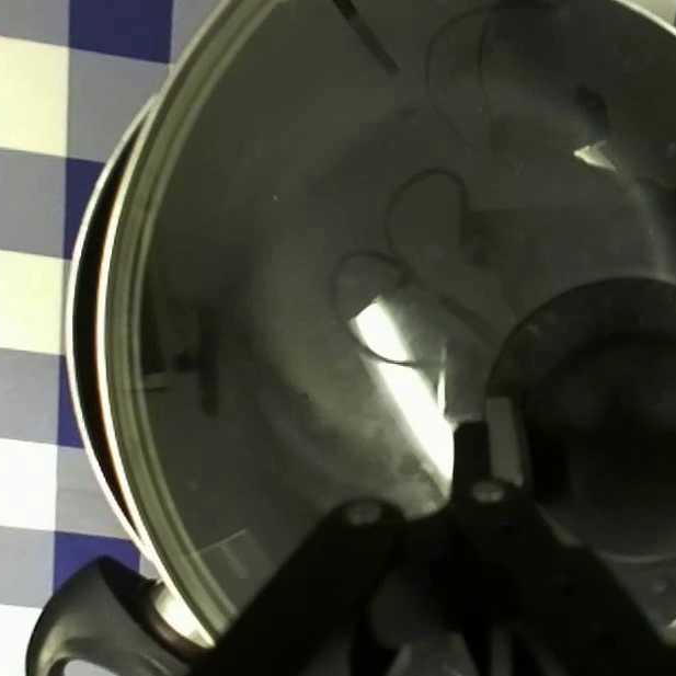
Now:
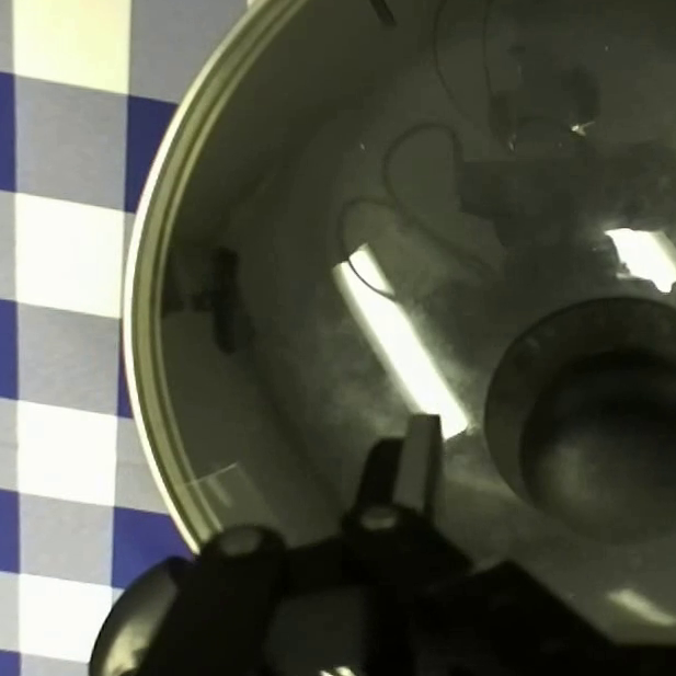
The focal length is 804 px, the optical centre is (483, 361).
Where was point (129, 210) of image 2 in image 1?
[68, 258]
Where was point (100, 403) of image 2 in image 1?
[42, 434]
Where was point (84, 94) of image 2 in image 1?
[28, 158]
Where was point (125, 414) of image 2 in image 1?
[68, 443]
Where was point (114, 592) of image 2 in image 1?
hidden
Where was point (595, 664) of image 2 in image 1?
on the gripper
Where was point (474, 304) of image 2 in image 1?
hidden
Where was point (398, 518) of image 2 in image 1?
on the gripper
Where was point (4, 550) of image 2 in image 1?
out of view
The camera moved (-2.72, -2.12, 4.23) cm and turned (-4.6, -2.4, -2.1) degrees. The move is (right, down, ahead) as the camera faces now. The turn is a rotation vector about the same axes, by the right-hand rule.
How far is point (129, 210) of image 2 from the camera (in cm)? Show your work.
In image 1: (68, 258)
Lens distortion: small
With the camera's turn undone = (68, 258) rotated by (4.6, 2.4, 2.1) degrees = (109, 180)
Disparity in y = 180 − 210 = -30 px
Pixels from centre = 180 − 361 = -181 px
Depth = (focal length × move down − pixels from centre × move ahead) ÷ disparity = (804 × (-2.12) − (-181) × 4.23) ÷ (-30) = (-1704.48 − (-765.63)) ÷ (-30) = -938.85 ÷ (-30) = 31.3 cm
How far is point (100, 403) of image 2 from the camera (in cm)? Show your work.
In image 1: (42, 434)
Lens distortion: small
With the camera's turn undone = (42, 434) rotated by (4.6, 2.4, 2.1) degrees = (85, 353)
Disparity in y = 353 − 403 = -50 px
Pixels from centre = 353 − 361 = -8 px
Depth = (focal length × move down − pixels from centre × move ahead) ÷ disparity = (804 × (-2.12) − (-8) × 4.23) ÷ (-50) = (-1704.48 − (-33.84)) ÷ (-50) = -1670.64 ÷ (-50) = 33.4 cm
